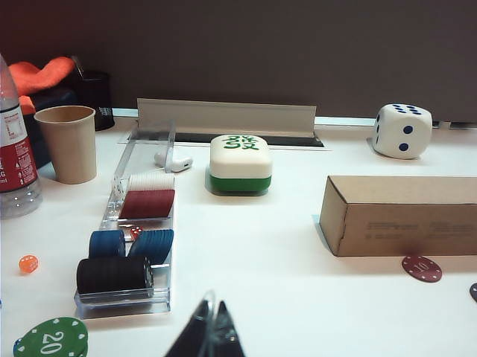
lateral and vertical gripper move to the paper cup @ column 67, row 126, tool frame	left: 220 millimeters, then down: 71 millimeters
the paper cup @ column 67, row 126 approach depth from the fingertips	344 millimeters
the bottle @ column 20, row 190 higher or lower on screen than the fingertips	higher
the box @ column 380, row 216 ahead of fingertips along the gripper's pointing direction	223 millimeters
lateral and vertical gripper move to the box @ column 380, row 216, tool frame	right: 146 millimeters, then down: 122 millimeters
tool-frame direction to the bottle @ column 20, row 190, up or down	down
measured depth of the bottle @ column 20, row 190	392 millimeters
